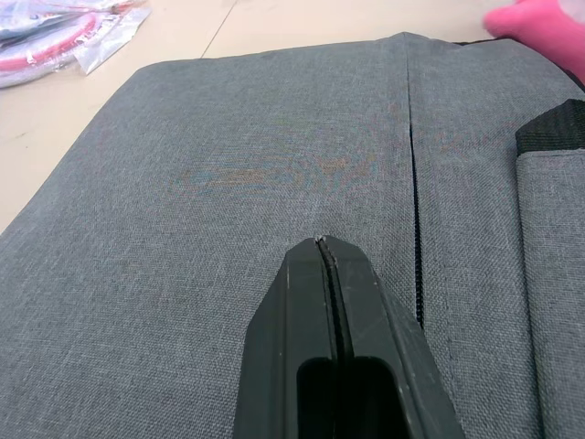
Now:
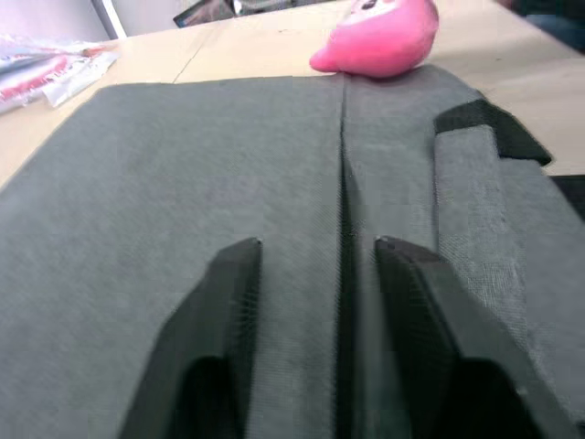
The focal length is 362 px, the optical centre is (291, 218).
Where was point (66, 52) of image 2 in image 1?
[94, 9]
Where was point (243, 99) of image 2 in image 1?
[297, 88]
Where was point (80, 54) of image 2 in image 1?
[109, 11]
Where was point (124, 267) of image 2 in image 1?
[185, 304]
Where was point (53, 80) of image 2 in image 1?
[83, 43]
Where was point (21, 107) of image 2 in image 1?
[53, 73]
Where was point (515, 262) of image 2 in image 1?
out of view
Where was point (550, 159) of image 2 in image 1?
out of view
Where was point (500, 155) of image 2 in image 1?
out of view
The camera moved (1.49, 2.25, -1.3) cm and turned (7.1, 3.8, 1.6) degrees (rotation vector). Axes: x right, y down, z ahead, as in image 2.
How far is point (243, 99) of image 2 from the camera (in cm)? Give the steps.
In image 1: (297, 88)
Lens distortion: small
With the camera's turn undone = (297, 88) rotated by (-7.1, -3.8, -1.6) degrees = (270, 137)
Shift in y = 137 - 99 = 38 px
Pixels from centre = 137 - 218 = -81 px
Depth = (focal length * move down - pixels from centre * move ahead) / shift = (362 * 2.25 - (-81) * (-1.3)) / 38 = (814.5 - 105.3) / 38 = 709.2 / 38 = 18.7 cm
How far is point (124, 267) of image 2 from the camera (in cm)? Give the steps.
In image 1: (185, 304)
Lens distortion: small
With the camera's turn undone = (185, 304) rotated by (-7.1, -3.8, -1.6) degrees = (157, 359)
Shift in y = 359 - 267 = 92 px
Pixels from centre = 359 - 218 = 141 px
Depth = (focal length * move down - pixels from centre * move ahead) / shift = (362 * 2.25 - 141 * (-1.3)) / 92 = (814.5 - (-183.3)) / 92 = 997.8 / 92 = 10.8 cm
